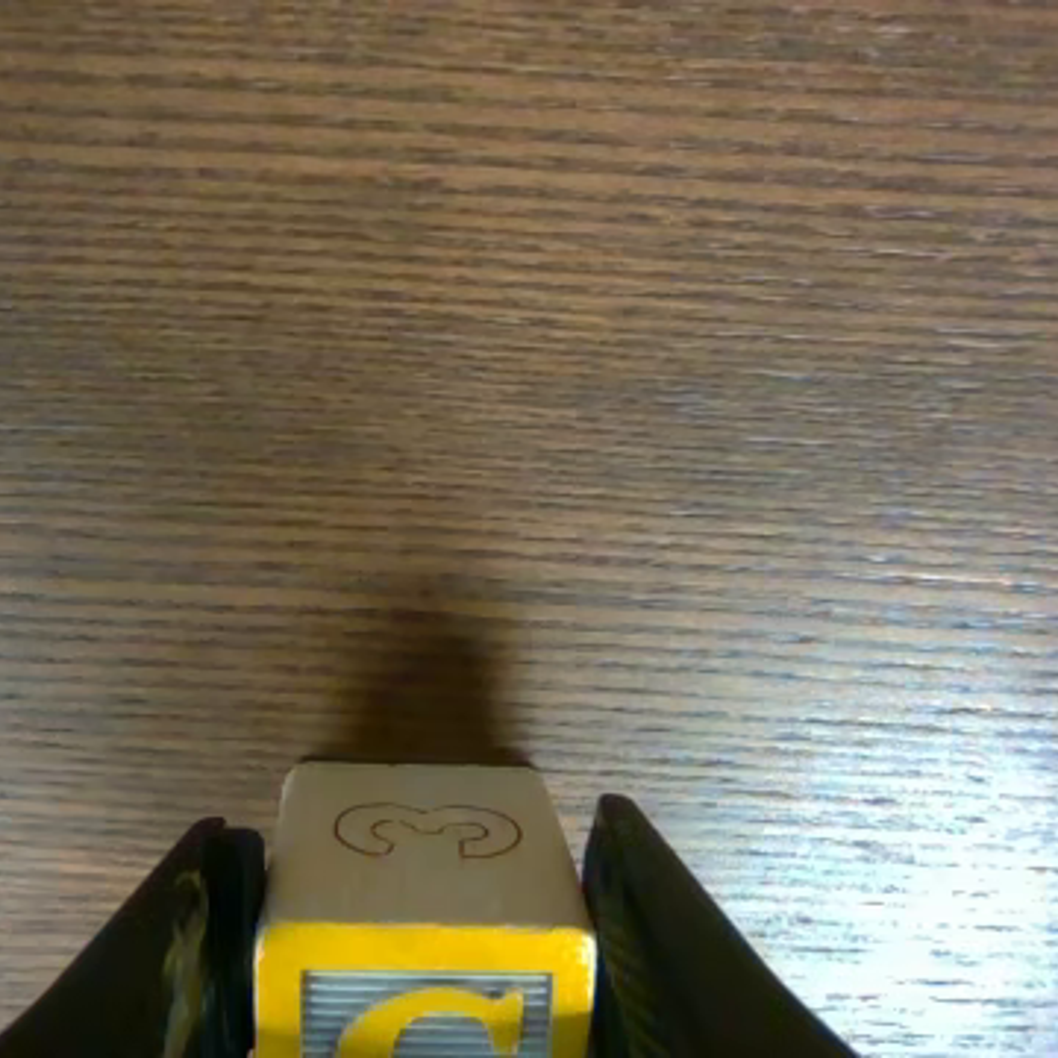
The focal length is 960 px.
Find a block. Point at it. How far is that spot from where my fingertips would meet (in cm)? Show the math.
Where the fingertips would meet: pixel (380, 869), depth ≈ 9.5 cm
Block: pixel (424, 930), depth ≈ 7.8 cm
Forward = object depth − fingertip depth = 7.8 − 9.5 = -1.7 cm
Right of the fingertips ≈ 0.4 cm
Down from the fingertips ≈ -0.1 cm
Distance = √(forward² + right² + down²) = √((-1.7)² + 0.4² + (-0.1)²) = 1.7 cm
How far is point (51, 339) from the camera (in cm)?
10.1
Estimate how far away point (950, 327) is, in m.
0.100
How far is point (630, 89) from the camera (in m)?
0.095
